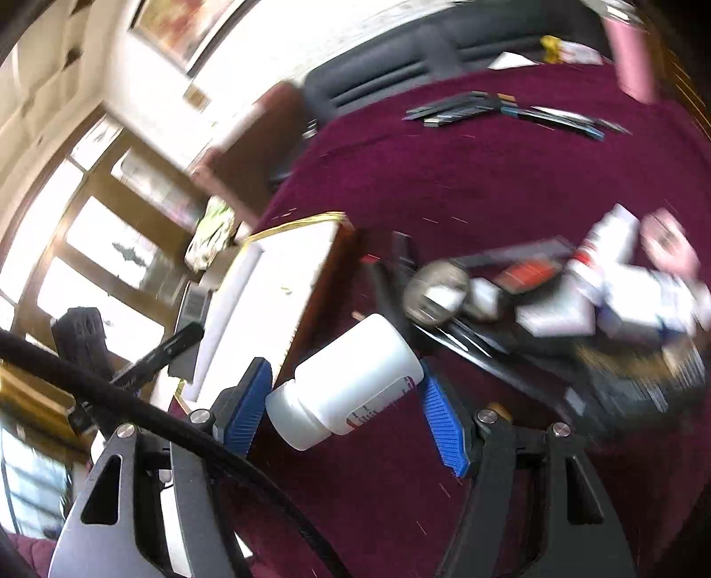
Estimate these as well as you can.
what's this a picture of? A wrist-camera style view of a gripper holding a white bottle over a maroon-covered surface with assorted small items on it.
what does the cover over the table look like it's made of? Fabric, maybe velvet
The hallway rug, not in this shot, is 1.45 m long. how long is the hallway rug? 1.45 m
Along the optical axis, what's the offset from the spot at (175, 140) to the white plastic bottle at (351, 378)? -2199 mm.
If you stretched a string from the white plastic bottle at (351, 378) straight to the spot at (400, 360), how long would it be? 19 mm.
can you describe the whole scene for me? A gripper with blue finger pads is holding a white bottle above a surface covered in dark maroon cloth. A white open box or tray sits to the left, and a blurry pile of mixed items is on the right, with a few pen-like items further back. Behind that there's a dark padded seat, a framed picture on the wall and bright windows or glass doors.
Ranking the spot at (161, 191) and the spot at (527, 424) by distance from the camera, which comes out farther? The spot at (161, 191).
